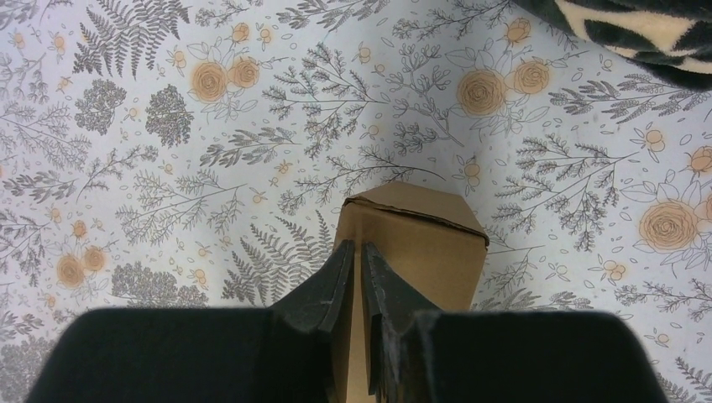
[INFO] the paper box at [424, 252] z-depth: 6in.
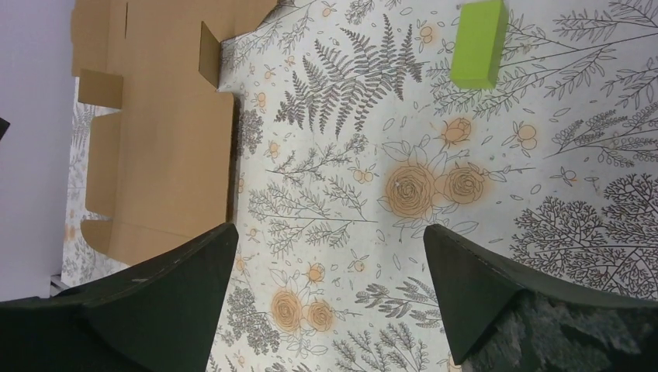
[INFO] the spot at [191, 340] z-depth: 4in.
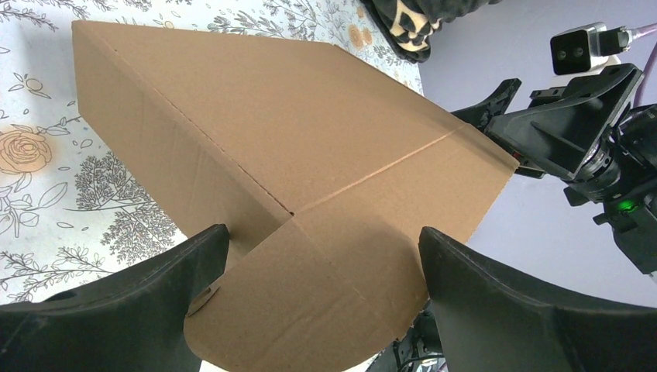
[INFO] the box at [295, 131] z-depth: 7in.
